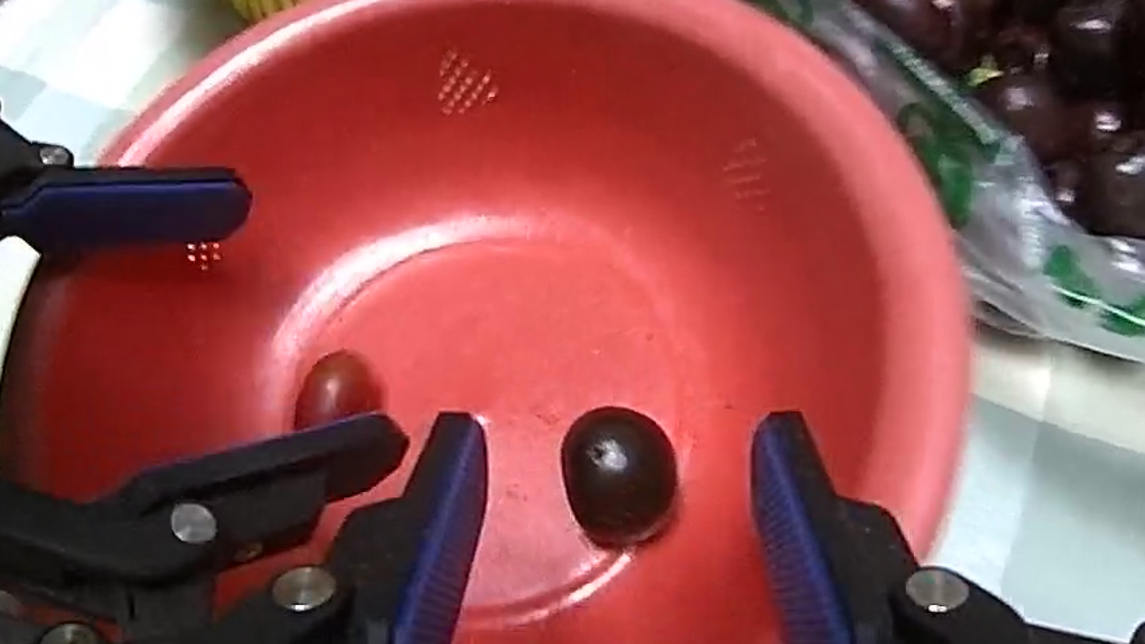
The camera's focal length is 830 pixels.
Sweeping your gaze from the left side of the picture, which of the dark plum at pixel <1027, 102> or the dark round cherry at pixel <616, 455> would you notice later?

the dark plum

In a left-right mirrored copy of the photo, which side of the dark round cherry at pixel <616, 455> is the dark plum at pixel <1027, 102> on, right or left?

left

